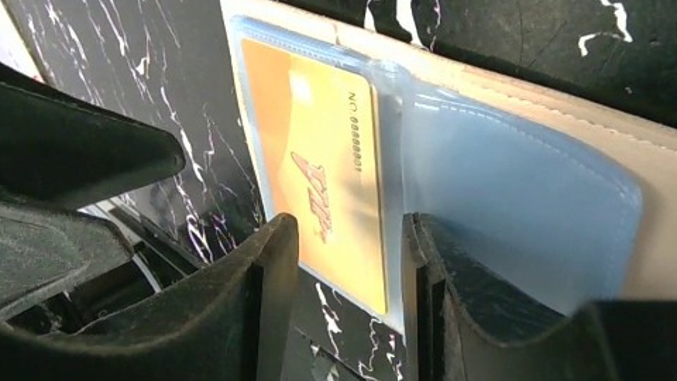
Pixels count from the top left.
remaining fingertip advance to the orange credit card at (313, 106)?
Roughly 3.0 centimeters
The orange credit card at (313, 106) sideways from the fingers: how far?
Left 1.0 centimeters
